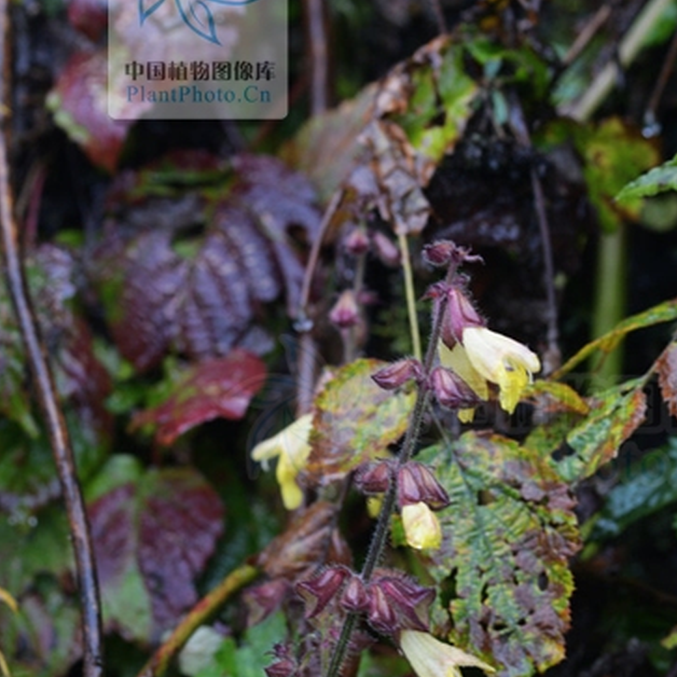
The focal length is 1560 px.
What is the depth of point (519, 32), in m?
0.666
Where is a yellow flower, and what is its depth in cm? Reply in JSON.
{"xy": [493, 364], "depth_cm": 48.9}
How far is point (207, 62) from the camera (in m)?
0.800
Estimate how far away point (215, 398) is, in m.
0.691
